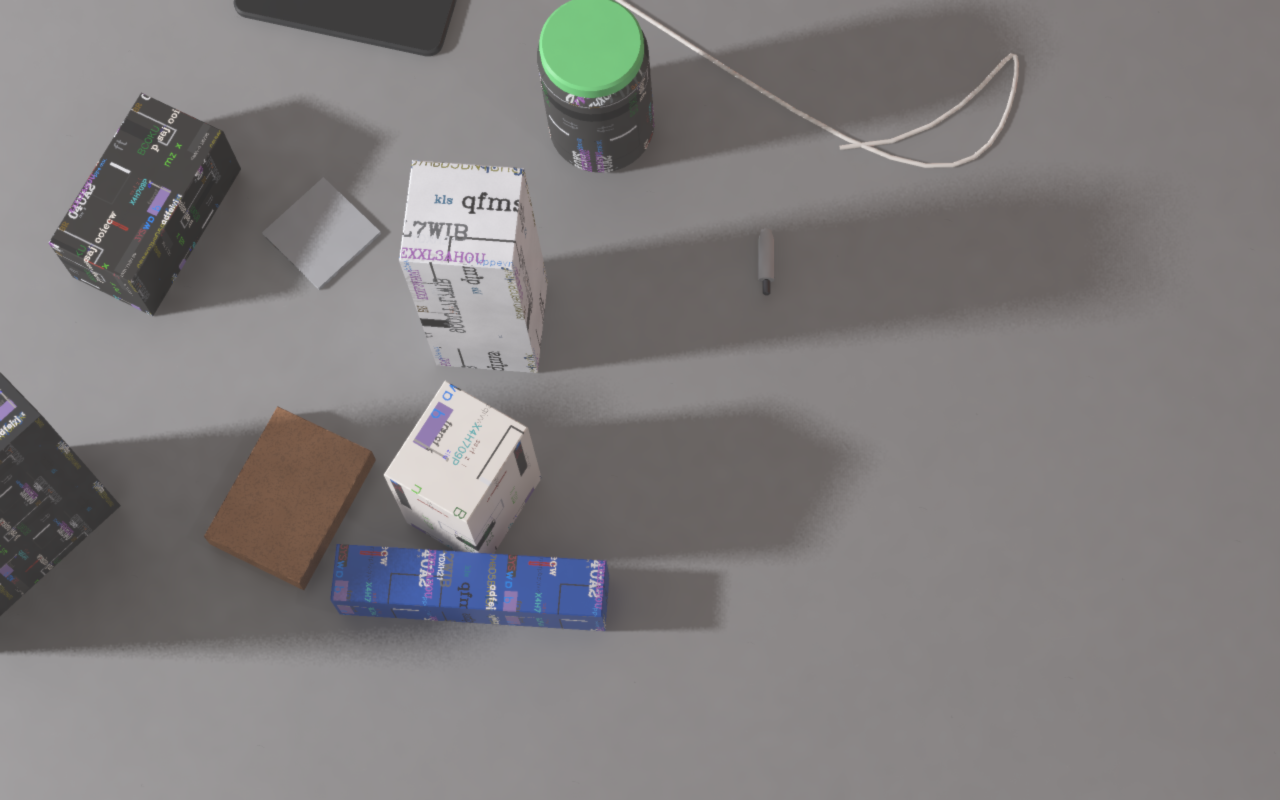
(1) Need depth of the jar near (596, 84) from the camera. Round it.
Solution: It's about 6 feet away.
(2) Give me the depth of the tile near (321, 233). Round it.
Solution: 6 feet, roughly.
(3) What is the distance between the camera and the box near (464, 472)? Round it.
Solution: Depth: 5 feet.
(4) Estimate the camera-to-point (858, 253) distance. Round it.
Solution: It's about 6 feet away.
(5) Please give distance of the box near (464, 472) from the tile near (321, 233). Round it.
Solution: Just about 1 foot.
